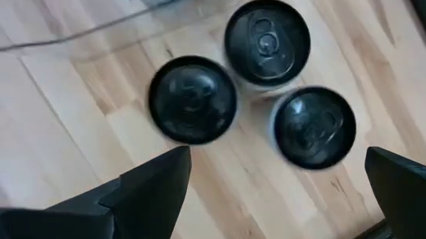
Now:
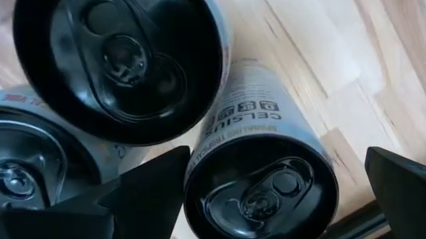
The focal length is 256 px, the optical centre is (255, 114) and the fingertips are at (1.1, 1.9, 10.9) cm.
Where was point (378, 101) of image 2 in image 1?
[367, 138]
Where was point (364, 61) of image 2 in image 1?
[357, 108]
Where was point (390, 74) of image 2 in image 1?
[374, 119]
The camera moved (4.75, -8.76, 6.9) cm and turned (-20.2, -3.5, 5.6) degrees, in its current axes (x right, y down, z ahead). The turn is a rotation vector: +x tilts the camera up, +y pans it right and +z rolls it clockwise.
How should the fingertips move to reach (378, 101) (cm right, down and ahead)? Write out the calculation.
In image 1: (367, 138)
Lens distortion: small
With the camera's turn undone = (367, 138) rotated by (20.2, 3.5, -5.6) degrees = (388, 33)
Parallax in y = 33 − 101 = -68 px
Pixels from centre = 33 − 114 = -81 px
Depth = (focal length × move down − pixels from centre × move ahead) ÷ parallax = (256 × (-8.76) − (-81) × 6.9) ÷ (-68) = (-2242.56 − (-558.9)) ÷ (-68) = -1683.66 ÷ (-68) = 24.8 cm
Right of the camera = (x − centre x) × depth ÷ focal length = (378 − 255) × 24.8 ÷ 256 = 11.9 cm
Down from the camera = (y − centre y) × depth ÷ focal length = (101 − 114) × 24.8 ÷ 256 = -1.3 cm
Offset = (right, down, depth) − fingertips = (11.9, -1.3, 24.8) − (1.1, 1.9, 10.9) = (10.8, -3.2, 13.9) cm
Would the fingertips close on that exact spot? no
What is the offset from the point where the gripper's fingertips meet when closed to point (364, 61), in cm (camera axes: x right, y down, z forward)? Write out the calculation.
In image 1: (357, 108)
Lens distortion: small
With the camera's turn undone = (357, 108) rotated by (20.2, 3.5, -5.6) degrees = (379, -1)
Parallax in y = -1 − 61 = -62 px
Pixels from centre = -1 − 114 = -115 px
Depth = (focal length × move down − pixels from centre × move ahead) ÷ parallax = (256 × (-8.76) − (-115) × 6.9) ÷ (-62) = (-2242.56 − (-793.5)) ÷ (-62) = -1449.06 ÷ (-62) = 23.4 cm
Right of the camera = (x − centre x) × depth ÷ focal length = (364 − 255) × 23.4 ÷ 256 = 10.0 cm
Down from the camera = (y − centre y) × depth ÷ focal length = (61 − 114) × 23.4 ÷ 256 = -4.8 cm
Offset = (right, down, depth) − fingertips = (10.0, -4.8, 23.4) − (1.1, 1.9, 10.9) = (8.9, -6.7, 12.5) cm
Would the fingertips close on that exact spot? no
